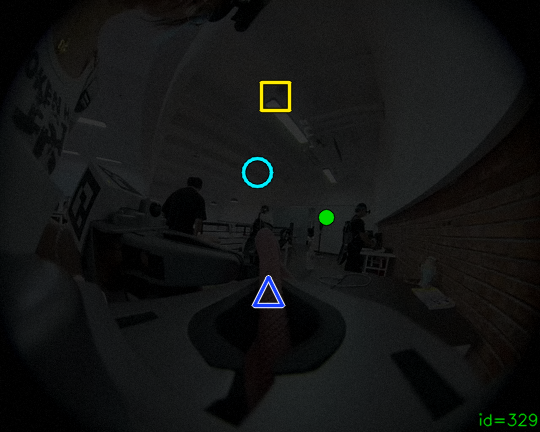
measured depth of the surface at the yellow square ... 5.6 feet
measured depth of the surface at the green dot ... 17.4 feet
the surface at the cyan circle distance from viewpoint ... 17.4 feet
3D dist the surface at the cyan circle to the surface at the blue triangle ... 18.3 feet
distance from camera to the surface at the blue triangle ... 0.3 feet
